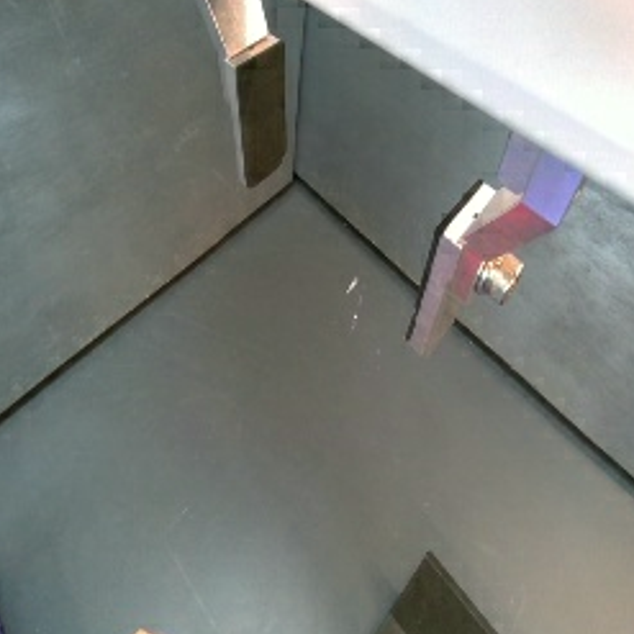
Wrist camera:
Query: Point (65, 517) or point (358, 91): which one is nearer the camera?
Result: point (65, 517)
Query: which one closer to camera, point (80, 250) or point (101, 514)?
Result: point (101, 514)
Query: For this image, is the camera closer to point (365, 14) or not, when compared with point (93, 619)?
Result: yes
